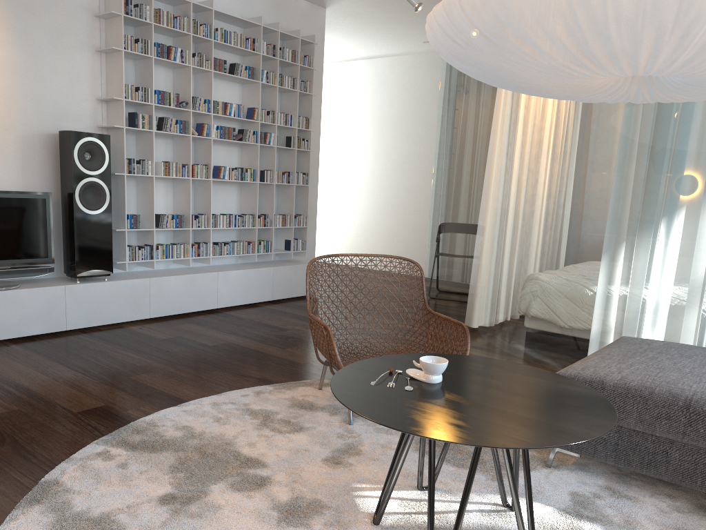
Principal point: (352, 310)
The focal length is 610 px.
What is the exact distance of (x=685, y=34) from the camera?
61.0 inches

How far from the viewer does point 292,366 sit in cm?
366

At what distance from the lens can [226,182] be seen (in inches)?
213

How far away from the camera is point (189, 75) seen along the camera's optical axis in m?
4.69

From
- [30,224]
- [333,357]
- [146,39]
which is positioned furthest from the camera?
[146,39]

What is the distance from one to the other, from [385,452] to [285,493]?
1.73 ft

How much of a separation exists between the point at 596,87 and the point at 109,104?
350 centimetres

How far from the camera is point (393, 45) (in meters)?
7.34

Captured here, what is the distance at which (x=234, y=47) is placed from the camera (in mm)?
5000

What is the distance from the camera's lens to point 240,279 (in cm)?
525

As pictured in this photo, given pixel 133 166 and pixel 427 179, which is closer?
pixel 133 166

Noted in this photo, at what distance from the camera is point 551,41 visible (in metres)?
1.71

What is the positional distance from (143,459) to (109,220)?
2.44 m

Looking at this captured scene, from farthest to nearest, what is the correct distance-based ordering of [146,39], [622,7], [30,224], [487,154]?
[146,39]
[30,224]
[487,154]
[622,7]

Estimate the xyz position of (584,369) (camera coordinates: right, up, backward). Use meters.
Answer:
(0.91, -0.23, -2.39)

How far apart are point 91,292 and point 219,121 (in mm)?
1937

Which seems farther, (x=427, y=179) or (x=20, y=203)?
(x=427, y=179)

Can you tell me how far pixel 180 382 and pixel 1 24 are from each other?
2587mm

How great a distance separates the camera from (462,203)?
12.5ft

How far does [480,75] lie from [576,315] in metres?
1.72

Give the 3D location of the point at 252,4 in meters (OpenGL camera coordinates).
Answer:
(-0.87, 2.67, -5.31)

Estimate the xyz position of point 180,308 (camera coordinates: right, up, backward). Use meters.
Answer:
(-1.36, 0.02, -4.81)

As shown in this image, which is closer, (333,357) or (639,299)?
(333,357)
